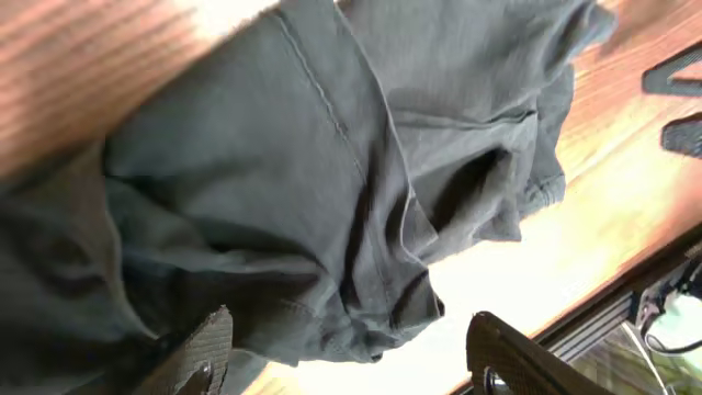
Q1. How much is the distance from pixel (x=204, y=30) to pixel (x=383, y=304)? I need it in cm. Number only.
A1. 14.8

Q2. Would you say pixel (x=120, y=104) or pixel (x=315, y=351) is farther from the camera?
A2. pixel (x=315, y=351)

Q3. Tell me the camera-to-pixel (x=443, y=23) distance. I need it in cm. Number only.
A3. 16.8

